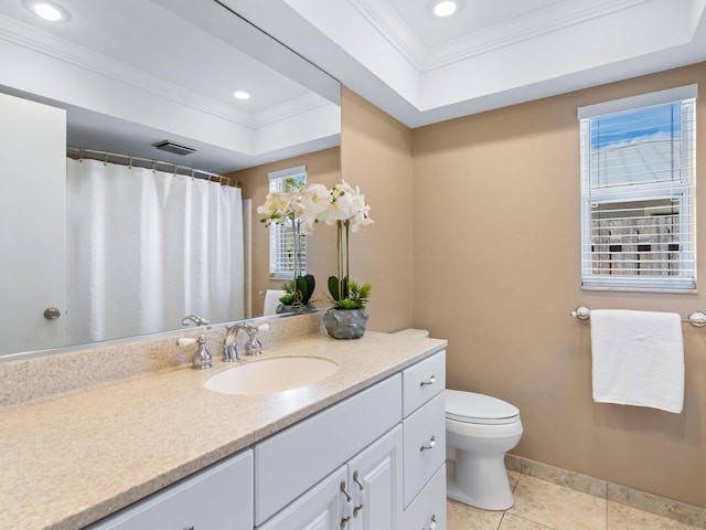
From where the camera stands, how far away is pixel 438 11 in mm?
1842

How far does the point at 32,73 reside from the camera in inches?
37.8

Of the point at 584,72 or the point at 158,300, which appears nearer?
the point at 158,300

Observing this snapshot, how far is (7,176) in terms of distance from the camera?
3.05 ft

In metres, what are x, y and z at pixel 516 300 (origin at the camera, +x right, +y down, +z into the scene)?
(0.96, 0.21, 2.20)

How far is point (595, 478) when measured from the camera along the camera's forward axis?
78.0 inches

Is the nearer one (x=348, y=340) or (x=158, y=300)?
(x=158, y=300)

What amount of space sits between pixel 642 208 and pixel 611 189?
0.17 m

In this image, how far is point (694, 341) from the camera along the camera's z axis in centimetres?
176

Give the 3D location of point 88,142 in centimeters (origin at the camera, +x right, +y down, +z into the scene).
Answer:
(-76, -35, 108)

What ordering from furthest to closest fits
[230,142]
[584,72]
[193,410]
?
[584,72]
[230,142]
[193,410]

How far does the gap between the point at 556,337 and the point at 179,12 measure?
228 cm

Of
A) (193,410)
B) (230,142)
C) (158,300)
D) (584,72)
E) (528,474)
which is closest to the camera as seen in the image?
(193,410)

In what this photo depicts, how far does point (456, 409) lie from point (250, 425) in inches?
57.4

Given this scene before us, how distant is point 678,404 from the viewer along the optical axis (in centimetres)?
171

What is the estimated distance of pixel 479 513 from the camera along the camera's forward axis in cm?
187

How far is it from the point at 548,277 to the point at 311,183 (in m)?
1.41

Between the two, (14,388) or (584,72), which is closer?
(14,388)

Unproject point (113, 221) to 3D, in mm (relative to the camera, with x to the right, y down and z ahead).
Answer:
(-728, -132, 1138)

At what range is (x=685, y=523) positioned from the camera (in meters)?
1.77

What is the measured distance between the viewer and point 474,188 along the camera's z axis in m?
2.33

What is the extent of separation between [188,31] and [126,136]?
0.46m

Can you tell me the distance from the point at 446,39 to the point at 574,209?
1168mm
